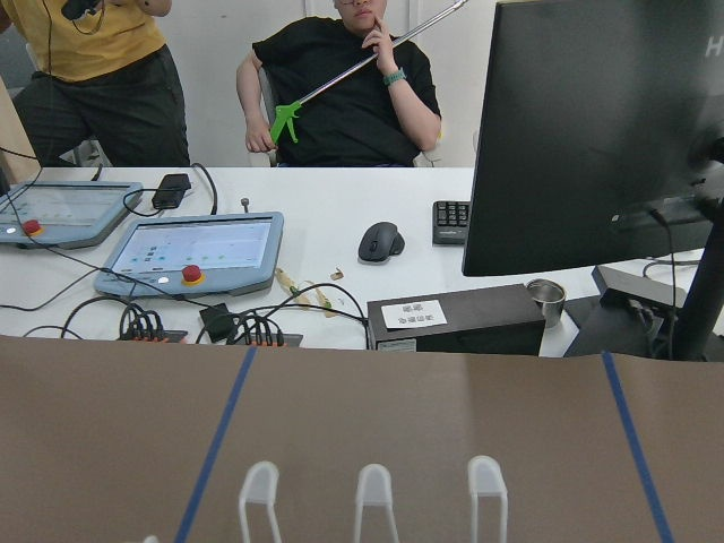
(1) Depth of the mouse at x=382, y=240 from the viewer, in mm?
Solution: 912mm
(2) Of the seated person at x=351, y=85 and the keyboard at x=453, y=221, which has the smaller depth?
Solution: the keyboard
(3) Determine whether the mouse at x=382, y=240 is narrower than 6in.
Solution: yes
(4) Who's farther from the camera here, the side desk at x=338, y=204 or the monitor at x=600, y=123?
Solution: the side desk
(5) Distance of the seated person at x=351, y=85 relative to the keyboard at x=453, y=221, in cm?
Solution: 75.8cm
